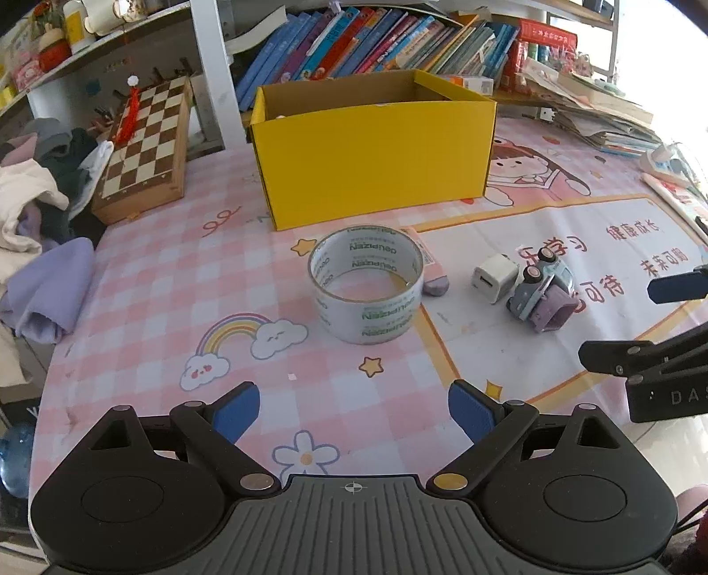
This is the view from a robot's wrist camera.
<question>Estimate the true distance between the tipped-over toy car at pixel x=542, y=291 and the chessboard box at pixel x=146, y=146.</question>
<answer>533 millimetres</answer>
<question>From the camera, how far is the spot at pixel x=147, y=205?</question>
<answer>387 millimetres</answer>
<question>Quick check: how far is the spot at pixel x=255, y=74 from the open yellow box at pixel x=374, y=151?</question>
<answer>423 millimetres</answer>
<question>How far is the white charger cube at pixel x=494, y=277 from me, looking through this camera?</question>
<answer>234 millimetres</answer>
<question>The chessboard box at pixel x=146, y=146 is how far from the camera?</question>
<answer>382 millimetres</answer>
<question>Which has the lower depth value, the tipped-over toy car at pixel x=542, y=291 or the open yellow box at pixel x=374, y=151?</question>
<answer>the tipped-over toy car</answer>
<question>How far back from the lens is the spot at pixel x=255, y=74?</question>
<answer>497 millimetres</answer>
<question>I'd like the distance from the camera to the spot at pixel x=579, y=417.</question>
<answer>76 millimetres</answer>
